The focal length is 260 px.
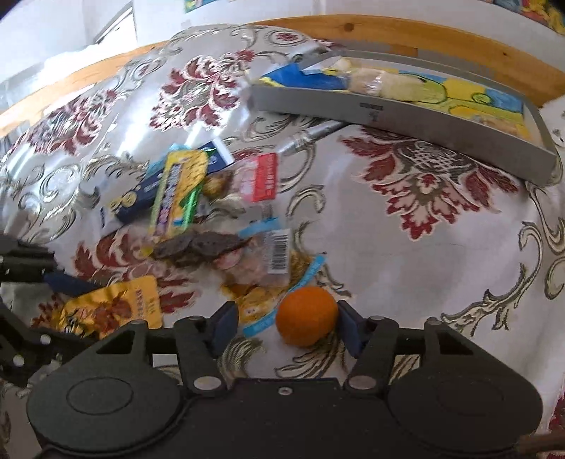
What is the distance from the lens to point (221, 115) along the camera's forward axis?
13.03 inches

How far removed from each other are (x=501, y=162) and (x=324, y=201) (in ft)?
0.548

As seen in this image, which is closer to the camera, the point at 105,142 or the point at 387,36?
the point at 105,142

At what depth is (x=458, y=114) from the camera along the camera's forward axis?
244 mm

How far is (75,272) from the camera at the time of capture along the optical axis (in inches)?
7.77

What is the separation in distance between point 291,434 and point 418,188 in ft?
0.610

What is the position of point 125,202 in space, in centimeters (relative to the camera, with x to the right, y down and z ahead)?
(-16.8, -4.3, 23.7)

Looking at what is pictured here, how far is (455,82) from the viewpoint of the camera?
30.1cm

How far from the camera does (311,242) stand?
202mm

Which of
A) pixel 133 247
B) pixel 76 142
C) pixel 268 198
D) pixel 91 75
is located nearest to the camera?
pixel 268 198

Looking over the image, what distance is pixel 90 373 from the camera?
0.153 ft

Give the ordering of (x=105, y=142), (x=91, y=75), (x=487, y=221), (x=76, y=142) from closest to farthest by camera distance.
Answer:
(x=487, y=221) → (x=105, y=142) → (x=76, y=142) → (x=91, y=75)

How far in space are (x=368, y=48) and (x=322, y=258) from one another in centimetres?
42.9

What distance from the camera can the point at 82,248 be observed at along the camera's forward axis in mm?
219

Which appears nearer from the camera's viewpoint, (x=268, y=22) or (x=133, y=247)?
(x=133, y=247)

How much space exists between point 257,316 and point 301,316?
49mm

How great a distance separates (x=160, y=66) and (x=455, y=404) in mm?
518

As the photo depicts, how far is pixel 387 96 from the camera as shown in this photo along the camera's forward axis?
0.209 m

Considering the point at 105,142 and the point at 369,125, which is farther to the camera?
the point at 105,142

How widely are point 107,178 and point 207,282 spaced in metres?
0.212

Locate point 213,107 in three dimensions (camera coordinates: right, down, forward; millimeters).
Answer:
(-104, -194, 331)

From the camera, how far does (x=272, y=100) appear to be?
290mm

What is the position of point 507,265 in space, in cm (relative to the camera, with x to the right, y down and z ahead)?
(14.7, 1.5, 12.8)
